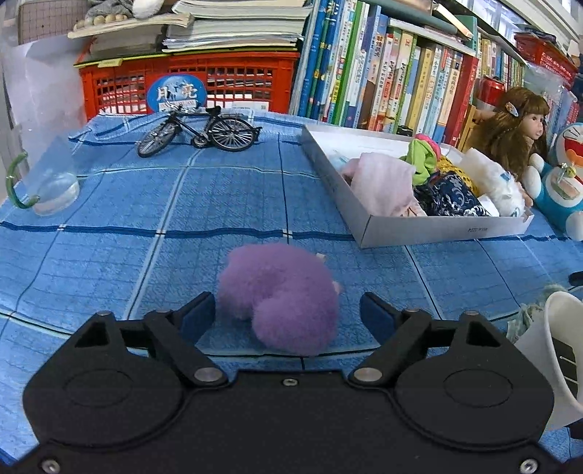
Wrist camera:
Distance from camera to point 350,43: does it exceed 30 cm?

yep

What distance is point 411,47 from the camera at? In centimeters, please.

38.4 cm

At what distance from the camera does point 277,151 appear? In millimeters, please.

355 mm

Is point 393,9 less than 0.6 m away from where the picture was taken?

yep

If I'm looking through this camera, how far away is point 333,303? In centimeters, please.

14.8 cm

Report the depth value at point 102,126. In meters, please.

0.351 m

